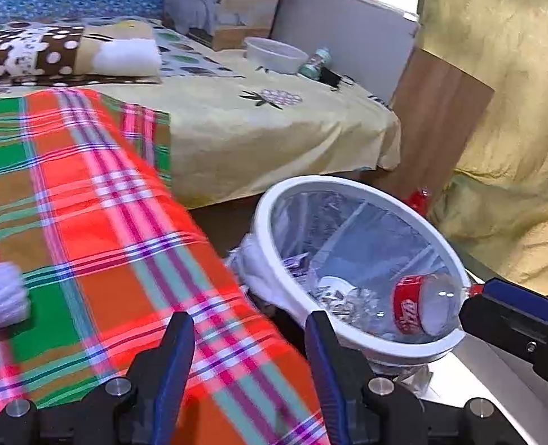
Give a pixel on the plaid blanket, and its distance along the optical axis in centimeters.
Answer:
(122, 230), 23.9 centimeters

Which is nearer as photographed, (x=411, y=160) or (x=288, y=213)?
(x=288, y=213)

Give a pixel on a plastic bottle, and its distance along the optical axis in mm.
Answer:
(420, 303), 283 mm

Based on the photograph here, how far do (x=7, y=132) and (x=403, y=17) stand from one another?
112.7cm

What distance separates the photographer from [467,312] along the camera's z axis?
0.134 meters

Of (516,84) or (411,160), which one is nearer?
(516,84)

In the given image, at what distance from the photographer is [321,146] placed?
861 millimetres

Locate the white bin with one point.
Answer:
(274,213)

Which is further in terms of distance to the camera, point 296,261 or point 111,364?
point 296,261

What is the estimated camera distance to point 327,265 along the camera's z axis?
1.514ft

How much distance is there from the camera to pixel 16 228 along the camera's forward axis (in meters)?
0.203

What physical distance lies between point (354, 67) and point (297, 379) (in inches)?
46.38

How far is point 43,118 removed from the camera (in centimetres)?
31.8

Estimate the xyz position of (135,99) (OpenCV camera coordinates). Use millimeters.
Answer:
(-266, -241, 611)

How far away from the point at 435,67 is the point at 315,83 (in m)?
0.399

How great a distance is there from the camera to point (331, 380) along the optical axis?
0.084 meters

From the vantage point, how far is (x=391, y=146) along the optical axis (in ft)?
3.432

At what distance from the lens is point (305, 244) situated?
44.8 centimetres

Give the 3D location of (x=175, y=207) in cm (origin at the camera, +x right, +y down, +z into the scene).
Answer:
(-8.2, -1.3, 28.3)

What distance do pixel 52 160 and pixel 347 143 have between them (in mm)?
782
